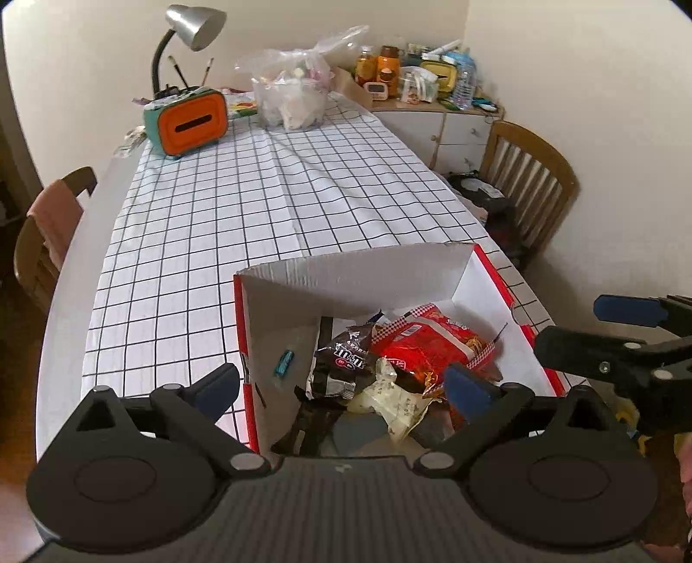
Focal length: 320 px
Input: Which is closer: point (x=344, y=418), point (x=450, y=21)?
Output: point (x=344, y=418)
Input: Which is closer: point (x=472, y=163), point (x=407, y=398)?
Output: point (x=407, y=398)
Input: Which is closer: point (x=490, y=135), point (x=172, y=424)?
Output: point (x=172, y=424)
Input: What distance separates point (x=472, y=163) from point (x=450, y=21), in centimetres? Number only.
Output: 66.0
Input: Please estimate how far point (x=407, y=398) lies from point (x=344, y=418). Answer in centimetres. Number only.
Output: 7.3
